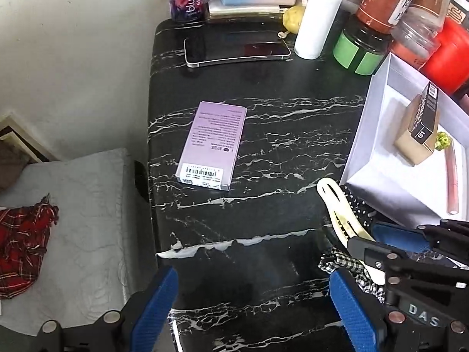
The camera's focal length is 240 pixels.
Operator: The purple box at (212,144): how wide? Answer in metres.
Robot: roughly 0.050 m
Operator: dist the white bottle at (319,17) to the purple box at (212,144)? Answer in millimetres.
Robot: roughly 212 mm
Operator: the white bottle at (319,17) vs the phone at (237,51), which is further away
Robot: the phone
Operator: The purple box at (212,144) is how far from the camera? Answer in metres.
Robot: roughly 0.213 m
